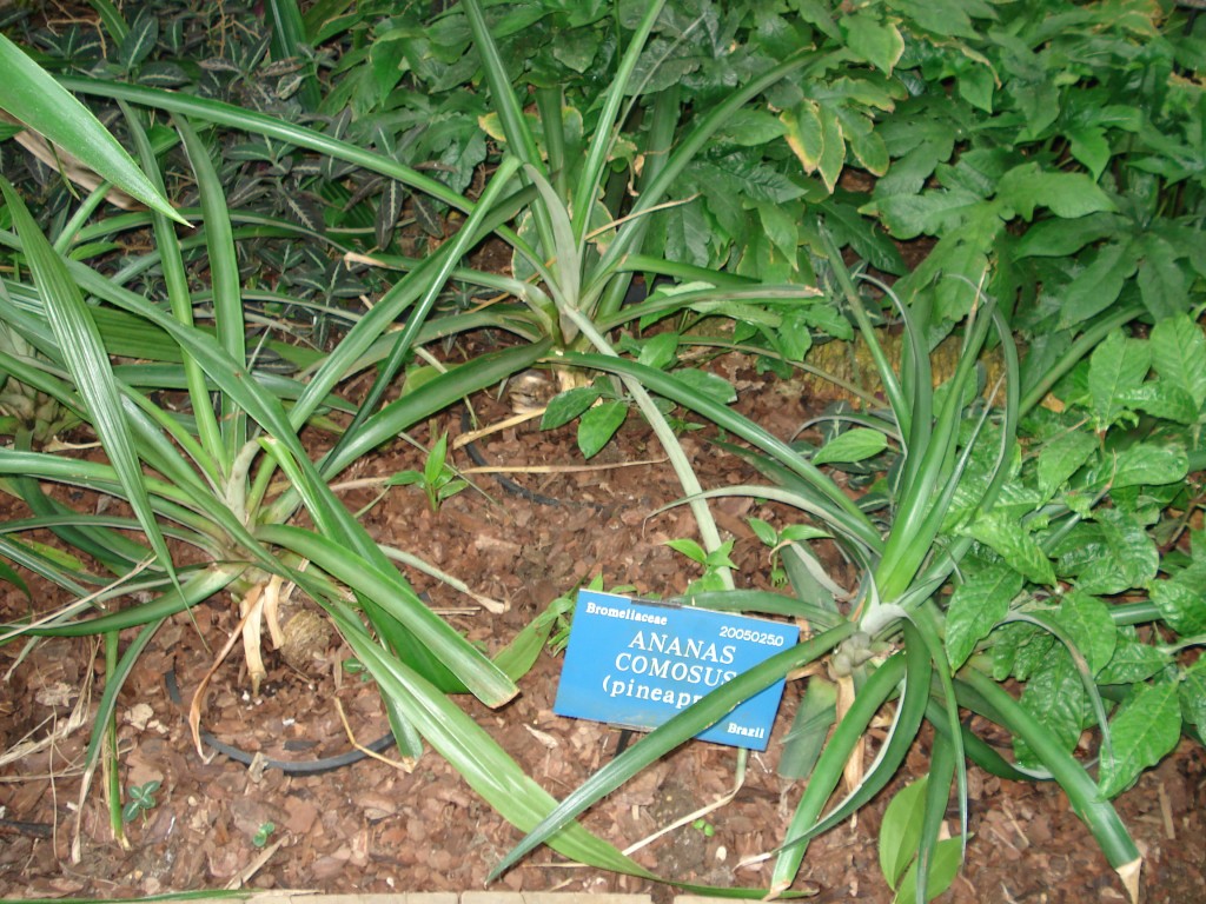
1. closer one? the broad green leaf at (1140, 736) / the black irrigation hose at (279, 763)
broad green leaf
2. how long the blue plant label at (666, 664) in real life
[centimetres] Roughly is fine. Digits only.
15
3. Camera-to-small seedling at (781, 543) range, in centimetres? Roughly is fine. Digits only.
110
